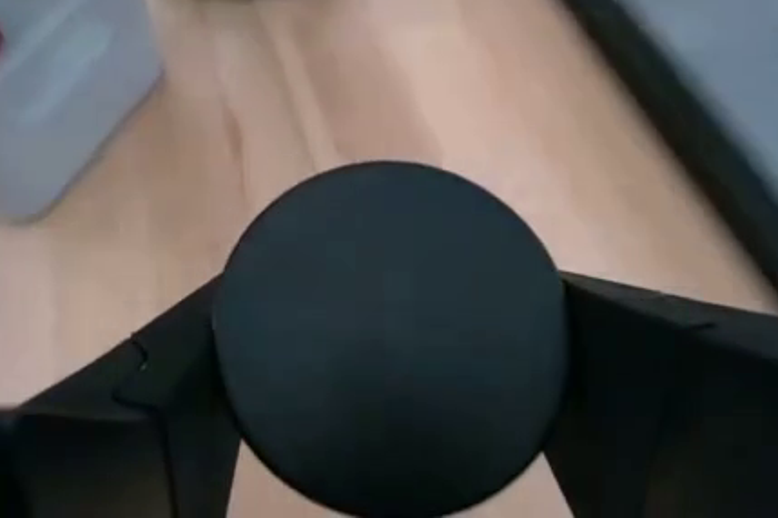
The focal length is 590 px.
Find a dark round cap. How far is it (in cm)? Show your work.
Pixel: (392, 334)
Opposite edges: (216, 340), (566, 340)
Apparent size = 566 - 216 = 350 px
True size ~ 4.6 cm
Distance from the camera = focal length * true size / apparent size = 590 * 4.6 / 350 = 7.8 cm
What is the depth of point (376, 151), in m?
0.29
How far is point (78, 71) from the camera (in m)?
0.26
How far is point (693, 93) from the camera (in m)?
0.27
